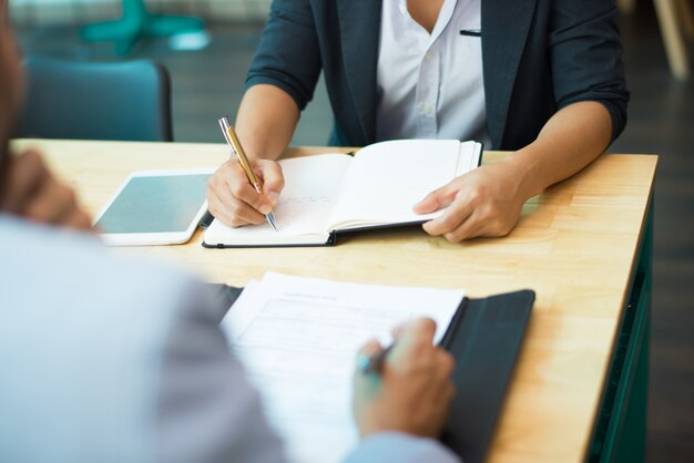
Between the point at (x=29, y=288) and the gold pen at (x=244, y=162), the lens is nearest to the point at (x=29, y=288).
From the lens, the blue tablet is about 1.51 m away.
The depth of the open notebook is 1.43 m.
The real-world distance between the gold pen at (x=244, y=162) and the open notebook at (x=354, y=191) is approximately 0.12 m.
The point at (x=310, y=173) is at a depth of 1.52 m.
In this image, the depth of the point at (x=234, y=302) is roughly 1.28 m.
